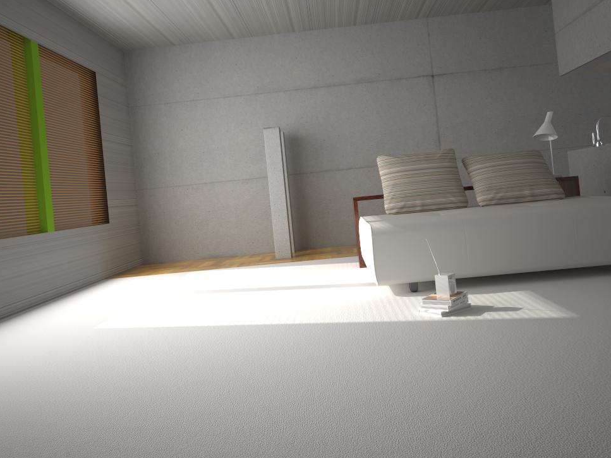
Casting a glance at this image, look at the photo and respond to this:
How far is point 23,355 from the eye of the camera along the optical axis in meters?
3.44

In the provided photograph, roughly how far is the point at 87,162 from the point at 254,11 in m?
2.87

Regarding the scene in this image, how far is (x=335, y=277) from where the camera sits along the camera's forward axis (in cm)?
522

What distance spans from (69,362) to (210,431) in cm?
147

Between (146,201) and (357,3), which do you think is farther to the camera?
(146,201)

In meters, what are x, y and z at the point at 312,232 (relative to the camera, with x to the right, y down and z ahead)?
(0.10, 0.05, 8.09)

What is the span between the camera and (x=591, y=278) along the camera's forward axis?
403cm

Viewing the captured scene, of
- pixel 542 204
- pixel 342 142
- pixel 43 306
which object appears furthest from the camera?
pixel 342 142

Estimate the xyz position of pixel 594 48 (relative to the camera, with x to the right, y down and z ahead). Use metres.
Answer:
(3.15, -1.96, 5.92)

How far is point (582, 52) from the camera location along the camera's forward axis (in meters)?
6.20

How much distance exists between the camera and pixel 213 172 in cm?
810

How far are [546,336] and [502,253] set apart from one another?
1337mm

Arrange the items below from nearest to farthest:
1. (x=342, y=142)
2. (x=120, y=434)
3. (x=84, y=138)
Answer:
1. (x=120, y=434)
2. (x=84, y=138)
3. (x=342, y=142)

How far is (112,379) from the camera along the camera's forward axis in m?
2.77

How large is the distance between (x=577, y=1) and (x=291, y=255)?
4.52 metres

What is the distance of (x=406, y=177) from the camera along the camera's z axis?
5377 millimetres

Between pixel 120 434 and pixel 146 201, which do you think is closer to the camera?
pixel 120 434

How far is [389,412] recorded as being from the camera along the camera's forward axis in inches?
80.2

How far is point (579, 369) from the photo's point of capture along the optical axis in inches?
89.4

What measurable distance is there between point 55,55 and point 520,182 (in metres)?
5.34

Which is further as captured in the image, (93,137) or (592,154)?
(93,137)

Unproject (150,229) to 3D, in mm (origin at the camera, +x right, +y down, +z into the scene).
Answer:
(-2260, 5, 8202)

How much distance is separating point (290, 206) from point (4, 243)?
3.76 meters
